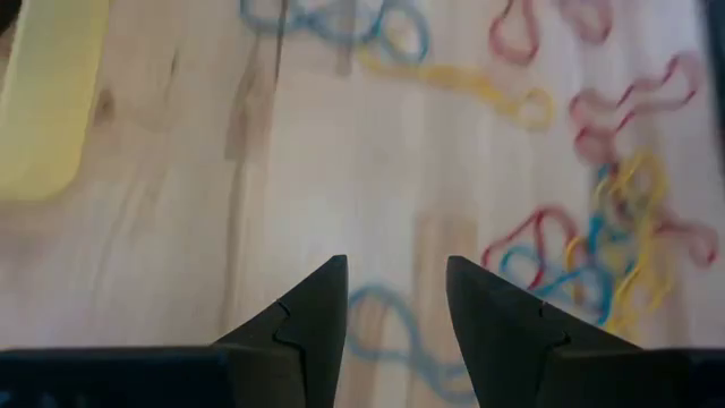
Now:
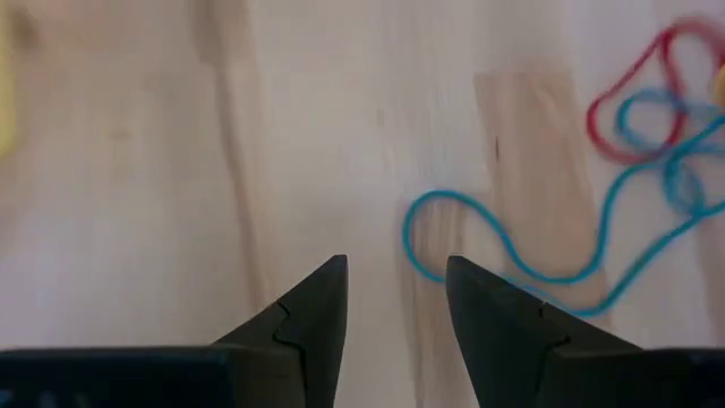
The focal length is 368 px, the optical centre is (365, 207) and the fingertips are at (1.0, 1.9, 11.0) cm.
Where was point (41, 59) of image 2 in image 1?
[111, 128]
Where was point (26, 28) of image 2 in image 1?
[107, 103]
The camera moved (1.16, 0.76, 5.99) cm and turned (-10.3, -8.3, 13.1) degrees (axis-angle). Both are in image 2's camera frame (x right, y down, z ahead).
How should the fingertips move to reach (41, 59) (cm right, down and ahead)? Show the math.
Same point in image 1: (111, 128)
Lens distortion: small
Without the rotation = (111, 128) rotated by (10.3, 8.3, -13.1) degrees = (157, 119)
Disparity in x = 157 − 41 = 116 px
Pixels from centre = 157 − 365 = -208 px
Depth = (focal length × move right − pixels from centre × move ahead) ÷ disparity = (368 × 1.16 − (-208) × 5.99) ÷ 116 = (426.88 − (-1245.92)) ÷ 116 = 1672.8 ÷ 116 = 14.4 cm
Right of the camera = (x − centre x) × depth ÷ focal length = (41 − 365) × 14.4 ÷ 368 = -12.7 cm
Down from the camera = (y − centre y) × depth ÷ focal length = (59 − 207) × 14.4 ÷ 368 = -5.8 cm
Offset = (right, down, depth) − fingertips = (-12.7, -5.8, 14.4) − (1.0, 1.9, 11.0) = (-13.7, -7.7, 3.4) cm
Between the fingers? no
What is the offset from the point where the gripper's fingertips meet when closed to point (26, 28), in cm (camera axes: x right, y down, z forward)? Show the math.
Same point in image 1: (107, 103)
Lens distortion: small
Without the rotation = (107, 103) rotated by (10.3, 8.3, -13.1) degrees = (146, 96)
Disparity in x = 146 − 26 = 120 px
Pixels from centre = 146 − 365 = -219 px
Depth = (focal length × move right − pixels from centre × move ahead) ÷ disparity = (368 × 1.16 − (-219) × 5.99) ÷ 120 = (426.88 − (-1311.81)) ÷ 120 = 1738.69 ÷ 120 = 14.5 cm
Right of the camera ≈ -13.5 cm
Down from the camera ≈ -7.1 cm
Offset = (right, down, depth) − fingertips = (-13.5, -7.1, 14.5) − (1.0, 1.9, 11.0) = (-14.5, -9.0, 3.5) cm
Between the fingers? no
